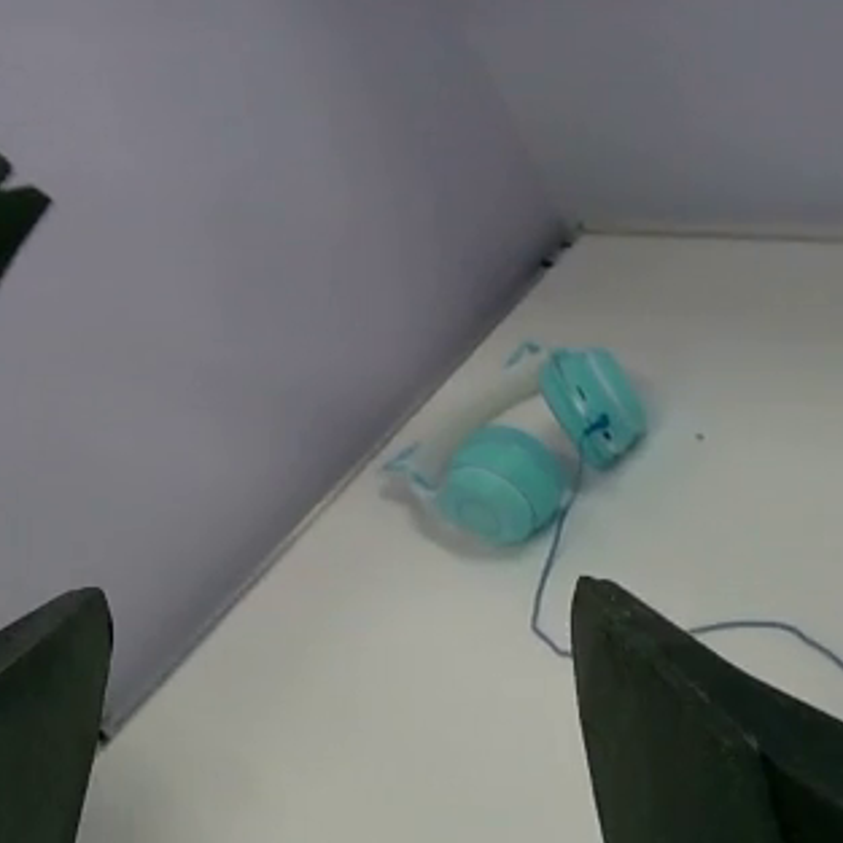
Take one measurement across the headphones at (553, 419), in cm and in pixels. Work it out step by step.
Real size ~ 15.8 cm
Edges: (442, 516), (619, 363)
Size in pixels = sqrt((619 - 442)**2 + (516 - 363)**2) = 234 px
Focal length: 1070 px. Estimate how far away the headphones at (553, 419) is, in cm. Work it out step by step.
Depth = focal length * real size / size in pixels = 1070 * 15.8 / 234 = 72.2 cm
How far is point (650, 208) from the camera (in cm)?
95.1
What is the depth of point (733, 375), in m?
0.748
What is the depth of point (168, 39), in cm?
81.0
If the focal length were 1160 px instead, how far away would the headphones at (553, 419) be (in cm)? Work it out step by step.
Depth = focal length * real size / size in pixels = 1160 * 15.8 / 234 = 78.3 cm
